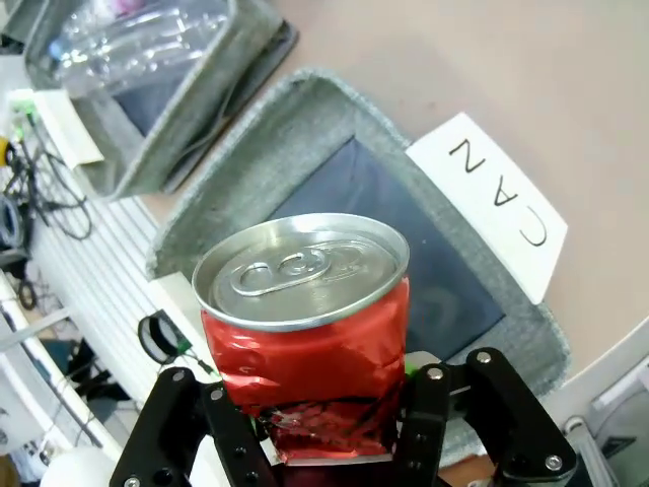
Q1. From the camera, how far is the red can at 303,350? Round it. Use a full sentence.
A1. Relative to the camera, the red can at 303,350 sits at a depth of 10 cm.

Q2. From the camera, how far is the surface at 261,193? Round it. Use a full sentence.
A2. Relative to the camera, the surface at 261,193 sits at a depth of 32 cm.

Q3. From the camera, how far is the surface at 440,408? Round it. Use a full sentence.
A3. Relative to the camera, the surface at 440,408 sits at a depth of 10 cm.

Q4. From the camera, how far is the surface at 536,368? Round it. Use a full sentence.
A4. Relative to the camera, the surface at 536,368 sits at a depth of 24 cm.

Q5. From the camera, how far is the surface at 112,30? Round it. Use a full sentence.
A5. Relative to the camera, the surface at 112,30 sits at a depth of 28 cm.

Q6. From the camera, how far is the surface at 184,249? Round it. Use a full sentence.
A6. Relative to the camera, the surface at 184,249 sits at a depth of 32 cm.

